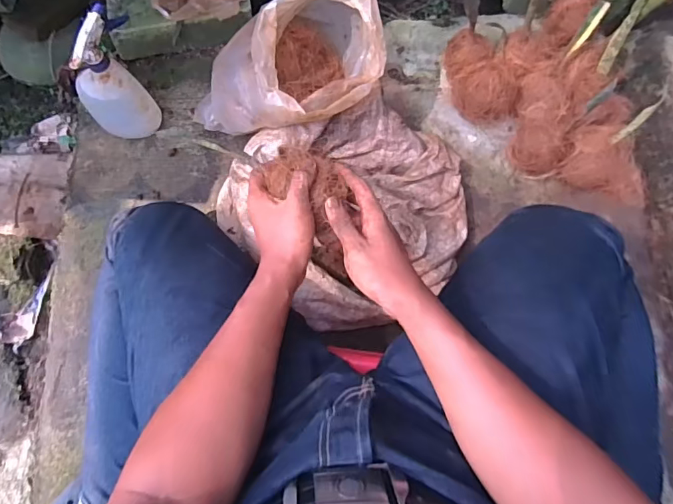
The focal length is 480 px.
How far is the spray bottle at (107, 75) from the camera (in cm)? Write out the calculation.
Edges: (84, 18), (151, 136)
True span ~ 21.8 cm
Span in the image = sqrt((151 - 84)**2 + (136 - 18)**2) = 136 px
Depth = focal length * true span / span in the image = 480 * 21.8 / 136 = 76.9 cm
